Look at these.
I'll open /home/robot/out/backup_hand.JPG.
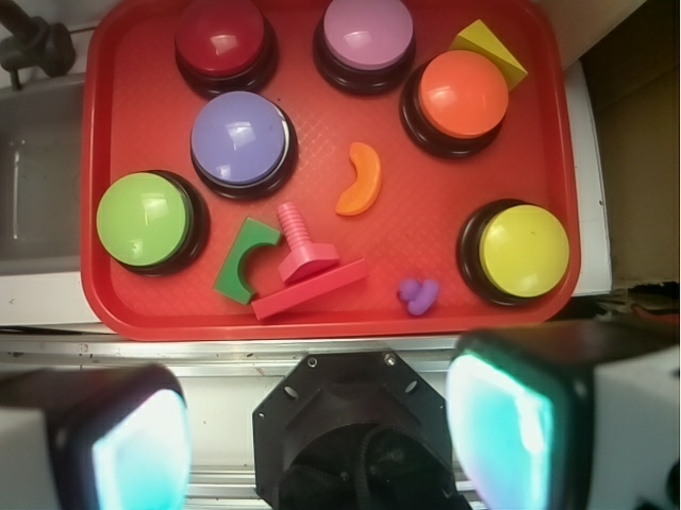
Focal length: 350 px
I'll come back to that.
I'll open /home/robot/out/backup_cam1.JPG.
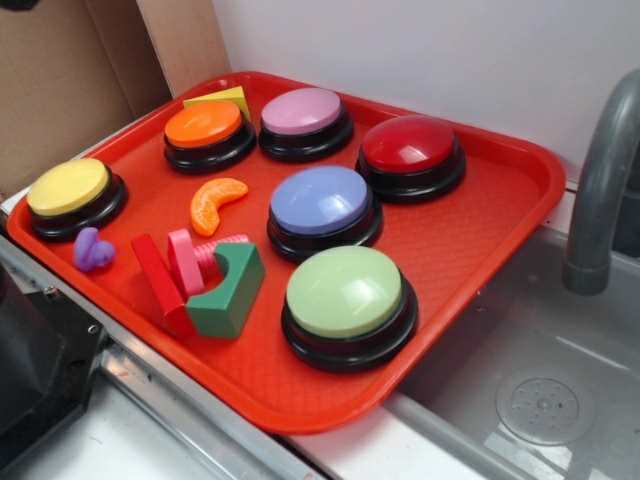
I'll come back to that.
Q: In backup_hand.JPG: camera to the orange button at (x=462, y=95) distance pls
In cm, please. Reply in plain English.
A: It's roughly 26.3 centimetres from the lens.
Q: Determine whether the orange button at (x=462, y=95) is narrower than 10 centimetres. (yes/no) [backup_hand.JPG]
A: yes
